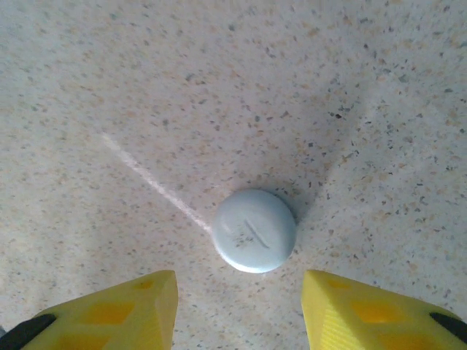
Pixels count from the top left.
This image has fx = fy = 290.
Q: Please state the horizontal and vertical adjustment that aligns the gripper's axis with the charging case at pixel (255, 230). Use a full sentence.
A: Aligning the claw with the charging case at pixel (255, 230) in gripper coordinates takes 0.9cm to the right and 2.3cm down.
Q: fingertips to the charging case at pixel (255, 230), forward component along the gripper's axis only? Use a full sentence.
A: The approach-axis offset between the TCP and the charging case at pixel (255, 230) is 5.9cm.
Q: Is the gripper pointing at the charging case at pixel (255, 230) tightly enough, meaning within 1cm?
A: No.
